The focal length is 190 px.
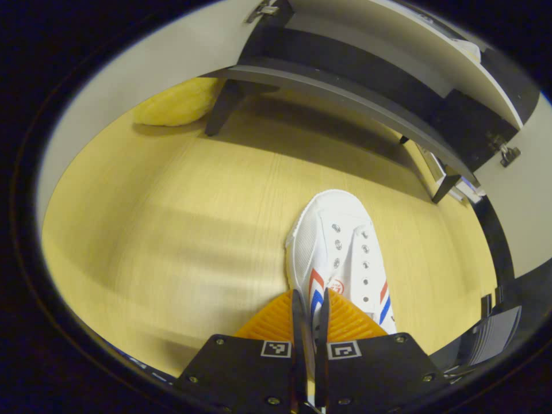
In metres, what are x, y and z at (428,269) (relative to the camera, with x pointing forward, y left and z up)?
(0.177, -0.207, -0.102)

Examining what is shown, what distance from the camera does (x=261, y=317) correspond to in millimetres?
88

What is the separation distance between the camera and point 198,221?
6.29 inches

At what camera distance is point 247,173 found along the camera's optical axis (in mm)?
204

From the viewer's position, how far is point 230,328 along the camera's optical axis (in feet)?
0.36

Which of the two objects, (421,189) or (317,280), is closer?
(317,280)

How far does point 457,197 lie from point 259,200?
0.50 metres

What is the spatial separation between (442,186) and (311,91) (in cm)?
31.4

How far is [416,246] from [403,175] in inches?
6.72

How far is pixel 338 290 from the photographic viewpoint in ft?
0.40

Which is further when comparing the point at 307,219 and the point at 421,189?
the point at 421,189

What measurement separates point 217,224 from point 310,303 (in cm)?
10.8

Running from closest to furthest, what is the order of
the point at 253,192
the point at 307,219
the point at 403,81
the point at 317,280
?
the point at 317,280 → the point at 307,219 → the point at 253,192 → the point at 403,81

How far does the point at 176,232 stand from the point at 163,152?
12.6cm

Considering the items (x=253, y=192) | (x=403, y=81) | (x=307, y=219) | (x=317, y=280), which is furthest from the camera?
(x=403, y=81)

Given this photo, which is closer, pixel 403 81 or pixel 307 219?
pixel 307 219

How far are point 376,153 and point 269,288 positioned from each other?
12.59 inches

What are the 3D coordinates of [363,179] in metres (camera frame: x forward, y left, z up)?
(0.244, -0.127, 0.047)

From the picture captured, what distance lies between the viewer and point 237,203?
179 millimetres

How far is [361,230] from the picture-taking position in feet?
0.51

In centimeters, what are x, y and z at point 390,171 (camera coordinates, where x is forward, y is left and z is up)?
(27.8, -20.4, 7.6)

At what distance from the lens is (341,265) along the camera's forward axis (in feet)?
0.43

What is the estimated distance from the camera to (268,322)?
0.08m
